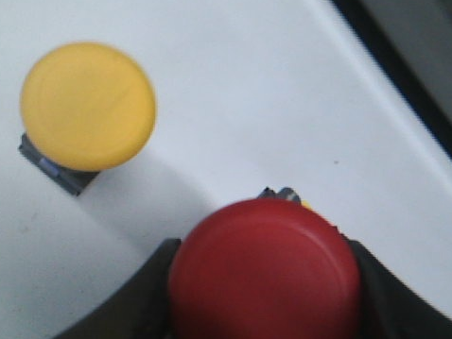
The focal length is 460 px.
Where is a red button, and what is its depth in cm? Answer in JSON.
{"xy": [265, 274], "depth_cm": 9.3}
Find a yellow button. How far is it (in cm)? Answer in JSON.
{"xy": [86, 94], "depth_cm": 13.9}
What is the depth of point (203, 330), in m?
0.09
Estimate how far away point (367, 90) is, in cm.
27.6
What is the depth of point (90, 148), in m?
0.14
